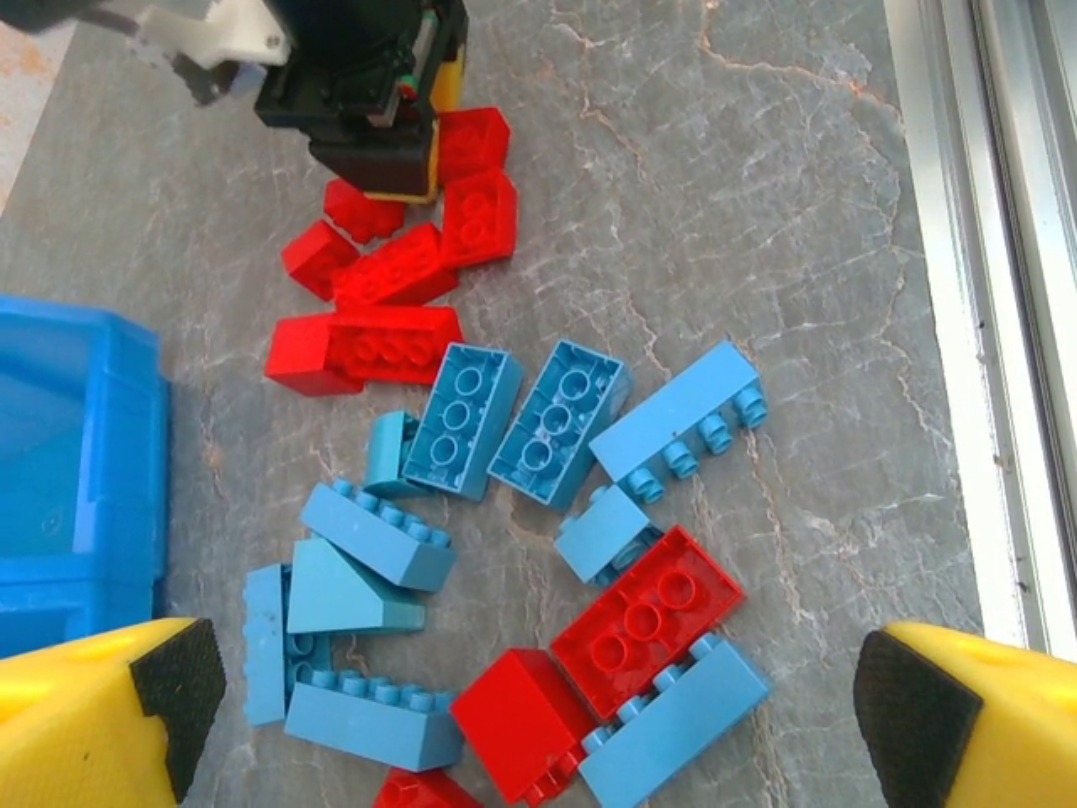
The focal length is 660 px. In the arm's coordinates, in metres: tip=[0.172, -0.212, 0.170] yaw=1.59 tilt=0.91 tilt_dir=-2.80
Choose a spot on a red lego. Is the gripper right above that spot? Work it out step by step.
Red lego: pixel (675, 593)
Where the gripper would land: (703, 665)
Error right in the picture ≈ -0.010 m
Error up in the picture ≈ 0.023 m
Picture right, in the arm's axes = (cos(yaw), sin(yaw)) = (cos(1.59), sin(1.59)) = (-0.019, 1.000)
Picture up, in the arm's axes = (-sin(yaw), cos(yaw)) = (-1.000, -0.019)
Move = error right × picture right + error up × picture up = -0.010 × (-0.019, 1.000) + 0.023 × (-1.000, -0.019) = (-0.023, -0.010) m
Target = tip + move = (0.172, -0.212) + (-0.023, -0.010) = (0.149, -0.222) m
Length of the move = √((-0.023)² + (-0.010)²) = 0.025 m
Lined up (within 0.02 m)? 0.025 ≥ 0.02, so no
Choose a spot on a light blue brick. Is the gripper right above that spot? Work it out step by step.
Light blue brick: pixel (477, 386)
Where the gripper would land: (703, 665)
Error right in the picture ≈ -0.086 m
Error up in the picture ≈ 0.114 m
Picture right, in the arm's axes = (cos(yaw), sin(yaw)) = (cos(1.59), sin(1.59)) = (-0.019, 1.000)
Picture up, in the arm's axes = (-sin(yaw), cos(yaw)) = (-1.000, -0.019)
Move = error right × picture right + error up × picture up = -0.086 × (-0.019, 1.000) + 0.114 × (-1.000, -0.019) = (-0.112, -0.088) m
Target = tip + move = (0.172, -0.212) + (-0.112, -0.088) = (0.060, -0.300) m
Length of the move = √((-0.112)² + (-0.088)²) = 0.142 m
Lined up (within 0.02 m)? 0.142 ≥ 0.02, so no
